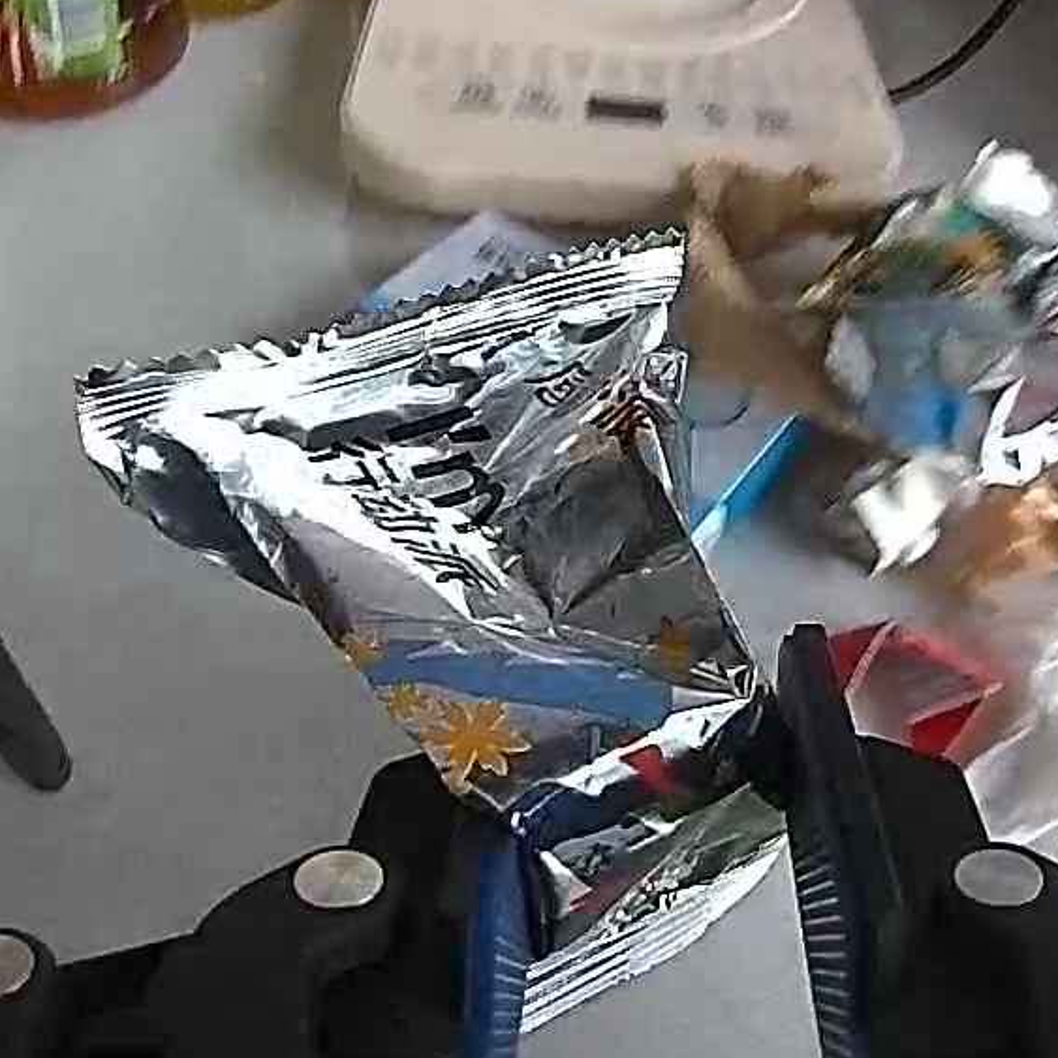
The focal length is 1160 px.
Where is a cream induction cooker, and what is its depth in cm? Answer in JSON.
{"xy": [570, 31], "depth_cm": 37.2}
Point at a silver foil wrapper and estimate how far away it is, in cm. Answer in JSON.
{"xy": [455, 470], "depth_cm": 12.0}
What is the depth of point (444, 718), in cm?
9.7
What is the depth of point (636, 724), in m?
0.102
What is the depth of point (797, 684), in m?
0.111
